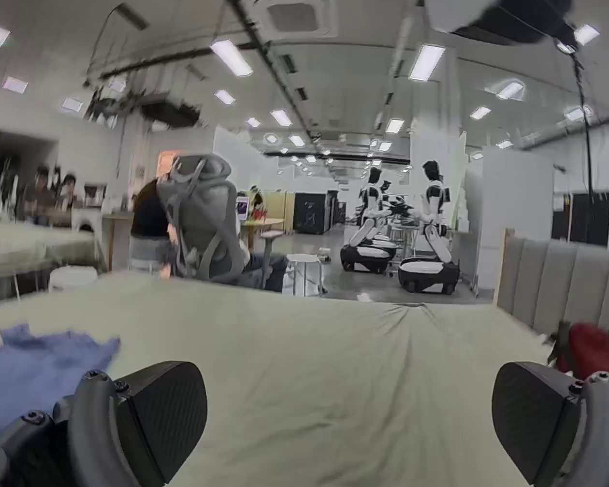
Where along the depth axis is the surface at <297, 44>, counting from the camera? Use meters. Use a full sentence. Measured from the camera, the surface at <297, 44> is 5.64 metres away.
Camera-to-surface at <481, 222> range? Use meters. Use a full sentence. Seen from the camera, the surface at <481, 222> lies at a depth of 2.73 metres.
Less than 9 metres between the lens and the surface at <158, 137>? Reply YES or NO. YES.
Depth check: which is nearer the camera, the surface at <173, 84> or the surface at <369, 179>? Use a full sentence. Checking the surface at <173, 84> against the surface at <369, 179>, the one with less depth is the surface at <369, 179>.
